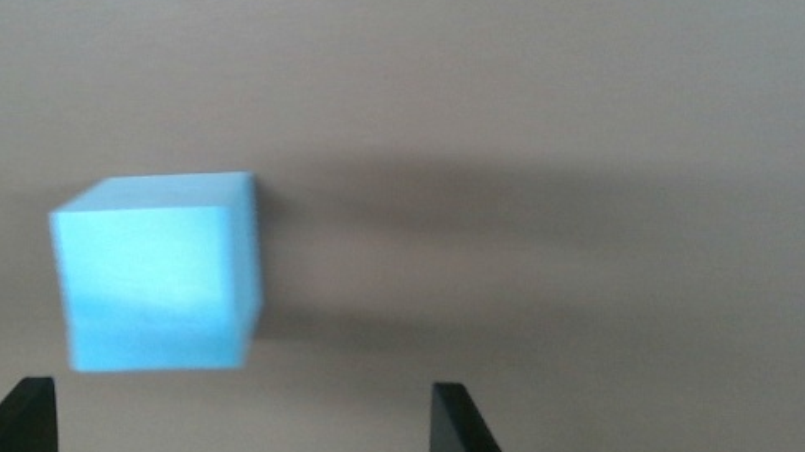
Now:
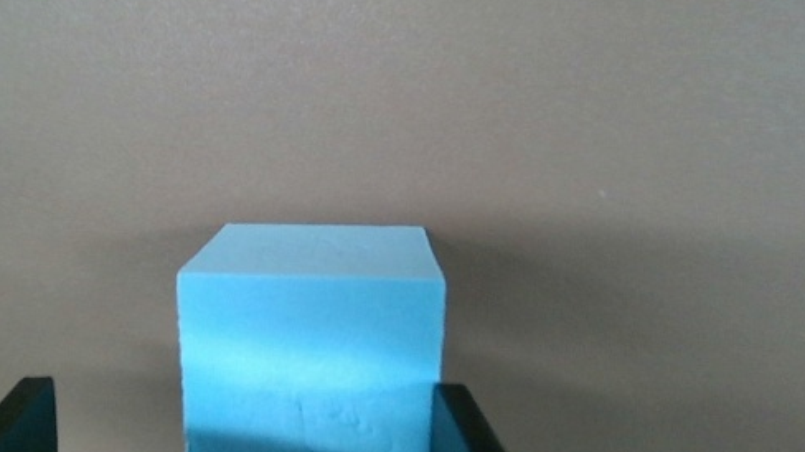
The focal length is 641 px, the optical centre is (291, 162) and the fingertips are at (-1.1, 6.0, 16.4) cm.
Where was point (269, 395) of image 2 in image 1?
[123, 291]
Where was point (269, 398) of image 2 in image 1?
[124, 293]
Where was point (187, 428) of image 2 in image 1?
[72, 316]
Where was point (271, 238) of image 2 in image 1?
[128, 186]
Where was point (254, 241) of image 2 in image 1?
[120, 189]
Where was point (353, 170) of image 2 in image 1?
[193, 133]
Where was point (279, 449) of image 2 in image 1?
[127, 325]
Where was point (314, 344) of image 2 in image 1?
[148, 255]
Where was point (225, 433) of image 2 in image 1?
[95, 316]
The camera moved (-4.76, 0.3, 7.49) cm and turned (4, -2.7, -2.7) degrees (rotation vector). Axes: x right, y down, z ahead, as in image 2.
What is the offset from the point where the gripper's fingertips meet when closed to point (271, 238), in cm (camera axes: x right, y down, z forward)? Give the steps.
Match in image 1: (128, 186)
Lens distortion: small
With the camera's turn undone = (128, 186) rotated by (-4, 2.7, 2.7) degrees = (157, 224)
Shift in x = 157 − 271 = -114 px
Pixels from centre = 157 − 291 = -134 px
Depth = (focal length × move right − pixels from centre × move ahead) ÷ shift = (641 × (-4.76) − (-134) × 7.49) ÷ (-114) = (-3051.16 − (-1003.66)) ÷ (-114) = -2047.5 ÷ (-114) = 18.0 cm
Right of the camera = (x − centre x) × depth ÷ focal length = (271 − 291) × 18.0 ÷ 641 = -0.6 cm
Down from the camera = (y − centre y) × depth ÷ focal length = (238 − 162) × 18.0 ÷ 641 = 2.1 cm
From the fingertips = (right, down, depth) − fingertips = (-0.6, 2.1, 18.0) − (-1.1, 6.0, 16.4) = (0.5, -3.9, 1.6) cm
Is that point where the fingertips would close? no
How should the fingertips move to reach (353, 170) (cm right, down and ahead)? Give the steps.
Match in image 1: (193, 133)
Lens distortion: small
With the camera's turn undone = (193, 133) rotated by (-4, 2.7, 2.7) degrees = (224, 174)
Shift in x = 224 − 353 = -129 px
Pixels from centre = 224 − 291 = -67 px
Depth = (focal length × move right − pixels from centre × move ahead) ÷ shift = (641 × (-4.76) − (-67) × 7.49) ÷ (-129) = (-3051.16 − (-501.83)) ÷ (-129) = -2549.33 ÷ (-129) = 19.8 cm
Right of the camera = (x − centre x) × depth ÷ focal length = (353 − 291) × 19.8 ÷ 641 = 1.9 cm
Down from the camera = (y − centre y) × depth ÷ focal length = (170 − 162) × 19.8 ÷ 641 = 0.2 cm
From the fingertips = (right, down, depth) − fingertips = (1.9, 0.2, 19.8) − (-1.1, 6.0, 16.4) = (3.0, -5.8, 3.4) cm
Is that point where the fingertips would close? no
